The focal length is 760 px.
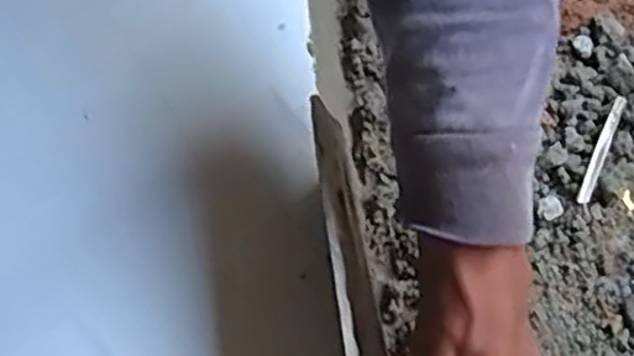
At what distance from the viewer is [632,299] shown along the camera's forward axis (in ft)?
1.340

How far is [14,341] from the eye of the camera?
43.3 cm

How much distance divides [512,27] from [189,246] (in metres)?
0.232

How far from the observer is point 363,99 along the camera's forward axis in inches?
18.87

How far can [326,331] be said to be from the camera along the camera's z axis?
15.68 inches

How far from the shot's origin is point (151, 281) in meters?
0.425

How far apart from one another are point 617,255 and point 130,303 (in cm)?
27.1

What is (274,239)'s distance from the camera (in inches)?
16.29

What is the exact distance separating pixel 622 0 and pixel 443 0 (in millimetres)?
275

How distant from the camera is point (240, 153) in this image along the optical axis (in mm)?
427

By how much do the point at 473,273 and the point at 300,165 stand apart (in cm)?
17.4

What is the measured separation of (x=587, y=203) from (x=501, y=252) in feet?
0.641

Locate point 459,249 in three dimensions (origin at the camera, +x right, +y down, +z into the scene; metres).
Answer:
(0.051, 0.025, 0.266)

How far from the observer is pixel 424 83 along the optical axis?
0.871 feet

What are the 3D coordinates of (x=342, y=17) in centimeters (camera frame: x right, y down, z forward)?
(1.8, -10.4, 50.5)

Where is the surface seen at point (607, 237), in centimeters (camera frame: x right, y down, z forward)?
(16.9, 3.5, 42.6)

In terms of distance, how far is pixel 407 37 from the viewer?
266 millimetres

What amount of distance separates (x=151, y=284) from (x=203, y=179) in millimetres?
62
